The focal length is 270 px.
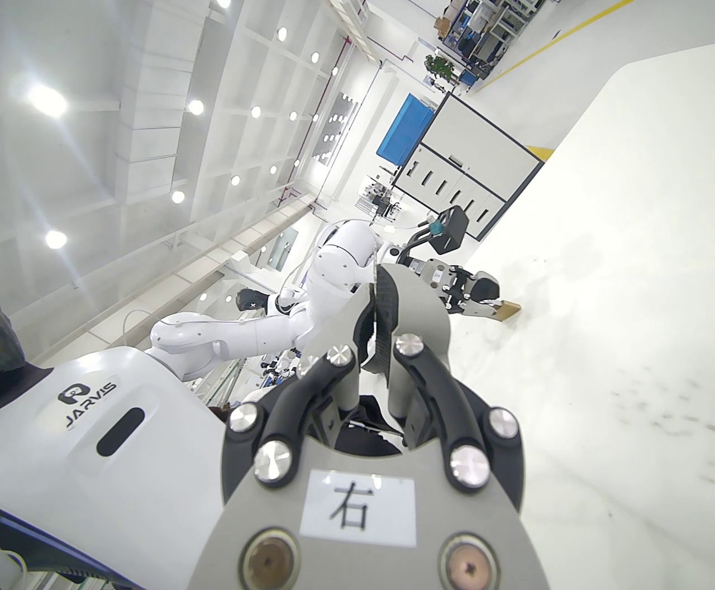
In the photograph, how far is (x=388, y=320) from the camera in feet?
0.35

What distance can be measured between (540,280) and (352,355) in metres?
0.40

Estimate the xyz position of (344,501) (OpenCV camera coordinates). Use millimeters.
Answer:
(-3, 45, 52)

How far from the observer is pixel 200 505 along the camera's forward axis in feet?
1.10

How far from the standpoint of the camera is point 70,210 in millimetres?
2755

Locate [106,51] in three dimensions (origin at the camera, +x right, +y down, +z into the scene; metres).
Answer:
(-2.436, -2.231, 2.284)

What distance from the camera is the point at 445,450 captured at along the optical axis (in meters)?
0.06

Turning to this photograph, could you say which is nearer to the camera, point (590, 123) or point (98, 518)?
point (98, 518)

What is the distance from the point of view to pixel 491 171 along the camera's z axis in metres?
1.88

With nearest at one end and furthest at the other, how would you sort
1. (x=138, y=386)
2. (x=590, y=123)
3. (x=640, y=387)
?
(x=640, y=387)
(x=138, y=386)
(x=590, y=123)

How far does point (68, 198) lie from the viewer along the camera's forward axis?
2.68 metres

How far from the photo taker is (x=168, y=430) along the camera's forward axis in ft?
1.20

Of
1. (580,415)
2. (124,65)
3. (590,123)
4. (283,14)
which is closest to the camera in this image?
(580,415)

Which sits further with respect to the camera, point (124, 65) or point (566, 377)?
point (124, 65)

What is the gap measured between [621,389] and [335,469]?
28.1 cm

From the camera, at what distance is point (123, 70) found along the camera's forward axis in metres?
2.52

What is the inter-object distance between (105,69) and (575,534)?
4.14 m

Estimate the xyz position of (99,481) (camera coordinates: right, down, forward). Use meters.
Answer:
(-0.304, 0.236, 0.279)

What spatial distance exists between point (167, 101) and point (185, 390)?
4118 millimetres

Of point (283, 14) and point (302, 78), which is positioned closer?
point (283, 14)

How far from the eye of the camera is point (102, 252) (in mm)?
3307

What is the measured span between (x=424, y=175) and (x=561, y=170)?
5.183ft

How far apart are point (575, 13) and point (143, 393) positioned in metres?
4.78
